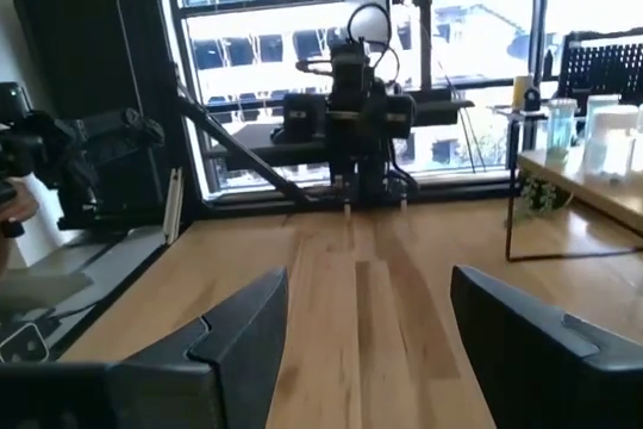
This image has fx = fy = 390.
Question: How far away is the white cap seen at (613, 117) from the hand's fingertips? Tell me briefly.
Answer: Close to 303 millimetres.

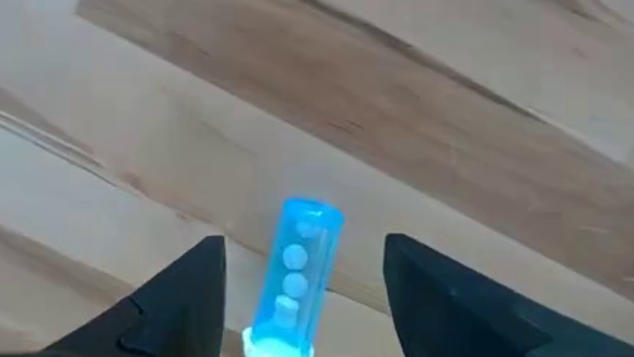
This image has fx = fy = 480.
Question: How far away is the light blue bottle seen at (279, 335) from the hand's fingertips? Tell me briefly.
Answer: Close to 80 millimetres.

